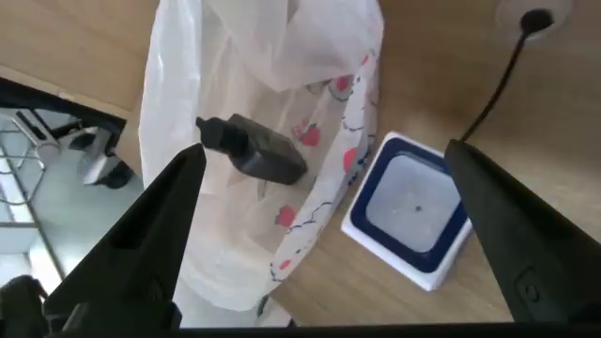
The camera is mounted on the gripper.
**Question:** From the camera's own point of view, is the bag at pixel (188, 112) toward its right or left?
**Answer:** Left

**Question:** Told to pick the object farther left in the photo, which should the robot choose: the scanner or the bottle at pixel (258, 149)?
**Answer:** The bottle

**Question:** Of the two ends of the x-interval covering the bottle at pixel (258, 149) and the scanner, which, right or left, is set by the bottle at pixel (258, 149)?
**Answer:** Left

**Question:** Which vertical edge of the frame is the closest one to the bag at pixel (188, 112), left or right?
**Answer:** Left

